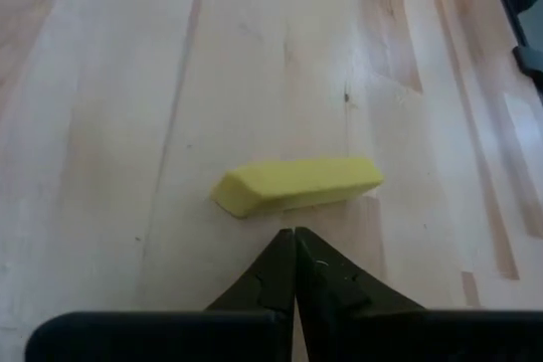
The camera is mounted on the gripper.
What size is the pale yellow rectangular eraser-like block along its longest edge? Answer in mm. 65 millimetres
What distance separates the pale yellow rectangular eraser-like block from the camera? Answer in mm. 105 millimetres
